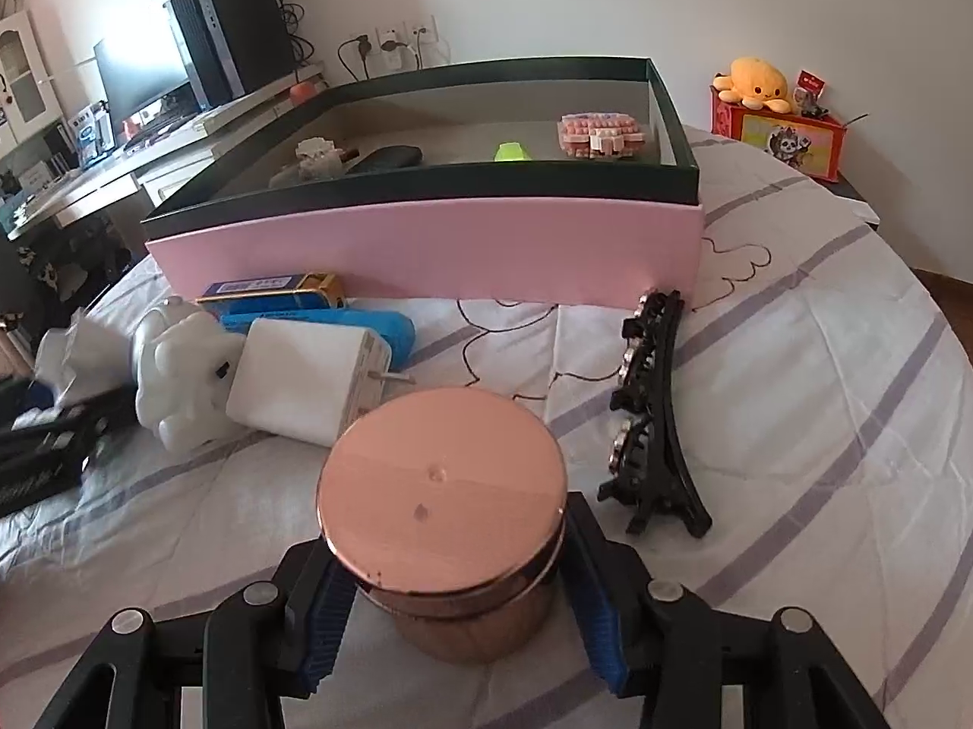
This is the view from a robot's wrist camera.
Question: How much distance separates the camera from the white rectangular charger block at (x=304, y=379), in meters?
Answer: The camera is 0.149 m from the white rectangular charger block at (x=304, y=379).

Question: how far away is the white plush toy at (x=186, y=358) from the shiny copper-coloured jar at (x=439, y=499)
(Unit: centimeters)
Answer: Estimated: 11.1 cm.

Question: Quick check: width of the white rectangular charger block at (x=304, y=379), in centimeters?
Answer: Close to 3.9 cm.

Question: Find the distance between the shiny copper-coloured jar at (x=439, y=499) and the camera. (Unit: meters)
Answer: I'd say 0.089 m.

